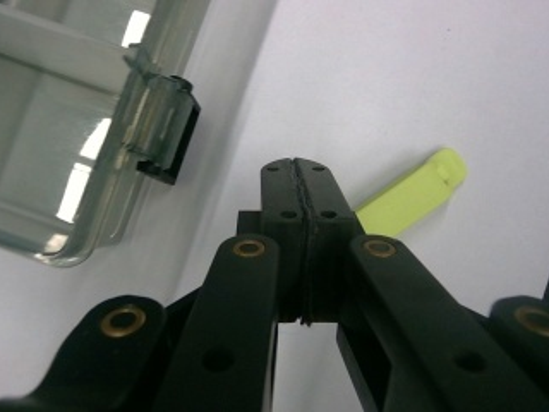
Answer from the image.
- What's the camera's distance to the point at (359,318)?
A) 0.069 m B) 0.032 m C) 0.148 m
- A
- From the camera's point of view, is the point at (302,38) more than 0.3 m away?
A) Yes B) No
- B
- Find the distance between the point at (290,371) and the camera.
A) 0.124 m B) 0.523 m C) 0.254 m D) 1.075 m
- A
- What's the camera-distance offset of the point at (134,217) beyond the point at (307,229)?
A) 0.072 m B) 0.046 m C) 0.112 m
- B
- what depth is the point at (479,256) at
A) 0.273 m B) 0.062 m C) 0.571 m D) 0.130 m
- D
